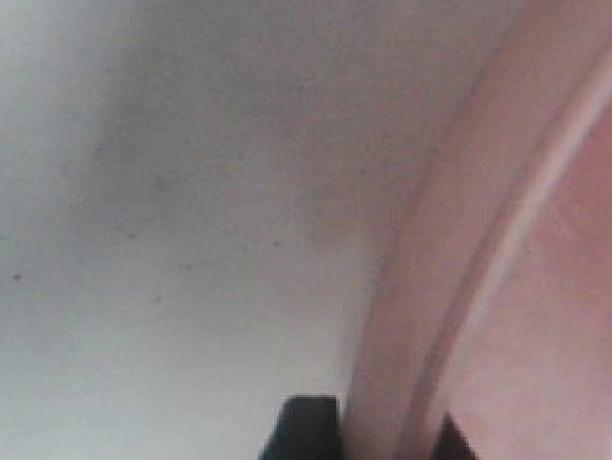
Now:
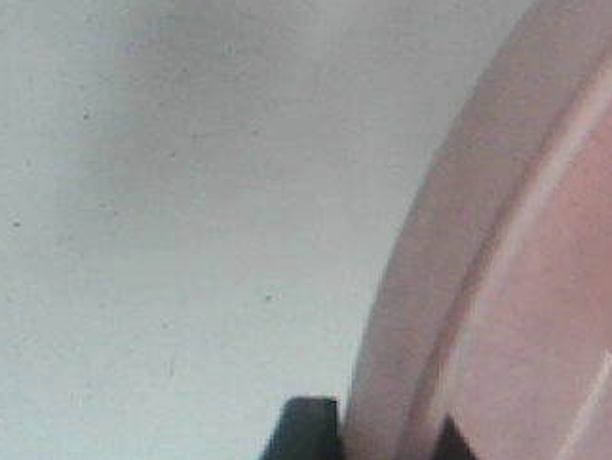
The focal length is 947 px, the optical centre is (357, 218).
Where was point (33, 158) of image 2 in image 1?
out of view
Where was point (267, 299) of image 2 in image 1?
hidden
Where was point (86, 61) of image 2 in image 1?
out of view
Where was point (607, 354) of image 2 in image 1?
moved
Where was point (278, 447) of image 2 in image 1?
on the gripper
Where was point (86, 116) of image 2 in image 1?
[6, 276]
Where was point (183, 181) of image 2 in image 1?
[168, 329]
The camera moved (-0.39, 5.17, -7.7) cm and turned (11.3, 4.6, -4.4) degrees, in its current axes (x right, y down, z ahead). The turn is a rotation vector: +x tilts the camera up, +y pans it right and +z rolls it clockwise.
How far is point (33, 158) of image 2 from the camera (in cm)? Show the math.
Same point in image 1: out of view, so can't triangulate
Depth by eye ≈ 20.1 cm
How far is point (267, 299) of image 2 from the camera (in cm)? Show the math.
Same point in image 1: hidden, so can't triangulate
Depth by eye ≈ 23.4 cm
